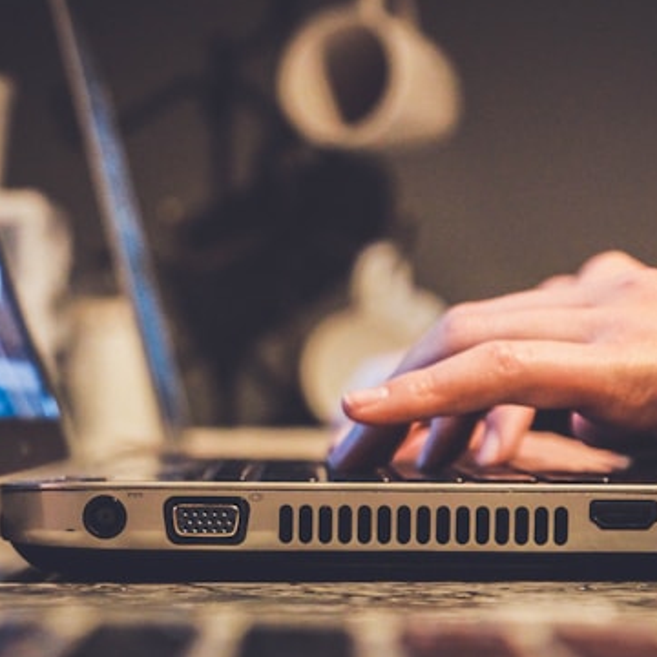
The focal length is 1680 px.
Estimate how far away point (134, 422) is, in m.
0.925
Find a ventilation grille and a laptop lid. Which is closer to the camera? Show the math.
Ventilation grille: at (422, 526), depth ≈ 35.6 cm
Laptop lid: at (119, 208), depth ≈ 79.3 cm
Compare the depths: 35.6 < 79.3
Closer: ventilation grille
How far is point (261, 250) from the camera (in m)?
1.138
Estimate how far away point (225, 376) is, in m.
1.133
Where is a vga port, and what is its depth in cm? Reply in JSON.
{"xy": [207, 519], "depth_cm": 35.5}
